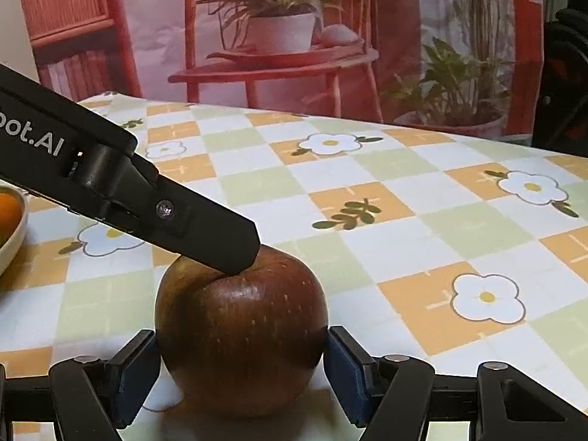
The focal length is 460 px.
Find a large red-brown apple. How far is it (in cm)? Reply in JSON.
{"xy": [240, 342], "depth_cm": 11.8}
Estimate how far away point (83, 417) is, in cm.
7.0
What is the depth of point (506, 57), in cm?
95.8
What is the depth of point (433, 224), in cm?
26.2
